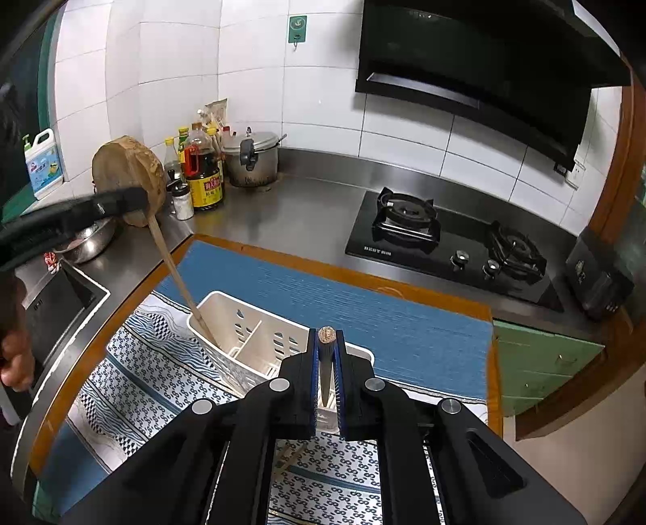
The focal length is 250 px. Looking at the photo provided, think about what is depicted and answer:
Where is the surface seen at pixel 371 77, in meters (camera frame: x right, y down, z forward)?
(0.168, -0.670, 0.637)

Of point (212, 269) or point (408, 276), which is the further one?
point (408, 276)

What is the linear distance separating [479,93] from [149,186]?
3.483ft

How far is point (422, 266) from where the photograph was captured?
0.604 meters

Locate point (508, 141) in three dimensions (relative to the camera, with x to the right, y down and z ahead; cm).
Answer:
(70.4, -50.2, 63.5)

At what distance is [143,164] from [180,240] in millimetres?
250

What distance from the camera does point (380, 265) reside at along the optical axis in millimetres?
594

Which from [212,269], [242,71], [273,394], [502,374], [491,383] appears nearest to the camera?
[273,394]

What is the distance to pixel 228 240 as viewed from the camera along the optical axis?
0.625 metres

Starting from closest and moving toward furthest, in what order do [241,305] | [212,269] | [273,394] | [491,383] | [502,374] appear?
[273,394] → [241,305] → [491,383] → [212,269] → [502,374]

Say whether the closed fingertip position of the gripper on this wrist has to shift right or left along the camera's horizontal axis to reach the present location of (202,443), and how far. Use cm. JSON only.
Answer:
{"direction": "left", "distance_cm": 3.2}

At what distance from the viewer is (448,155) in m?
0.771

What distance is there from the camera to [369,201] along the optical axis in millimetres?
852

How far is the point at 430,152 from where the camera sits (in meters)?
0.788

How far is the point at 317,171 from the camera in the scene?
3.116 ft

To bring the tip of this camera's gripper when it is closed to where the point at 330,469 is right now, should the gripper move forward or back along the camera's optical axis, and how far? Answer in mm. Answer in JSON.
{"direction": "forward", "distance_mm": 117}

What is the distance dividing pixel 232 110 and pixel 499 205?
1.194 m

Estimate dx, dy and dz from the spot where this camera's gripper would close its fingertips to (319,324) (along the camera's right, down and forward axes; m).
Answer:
(-0.004, 0.047, 0.286)

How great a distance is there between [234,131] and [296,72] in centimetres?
39.1

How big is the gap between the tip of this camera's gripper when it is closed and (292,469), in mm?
243

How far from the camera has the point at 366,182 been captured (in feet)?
3.028

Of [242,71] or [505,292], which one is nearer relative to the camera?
[505,292]

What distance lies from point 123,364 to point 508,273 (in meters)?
0.983

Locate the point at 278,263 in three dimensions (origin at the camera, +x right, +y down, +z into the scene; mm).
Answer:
(-96, -25, 547)

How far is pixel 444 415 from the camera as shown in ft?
0.189

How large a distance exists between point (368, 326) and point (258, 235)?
39.4 cm

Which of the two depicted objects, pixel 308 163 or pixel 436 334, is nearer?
pixel 436 334
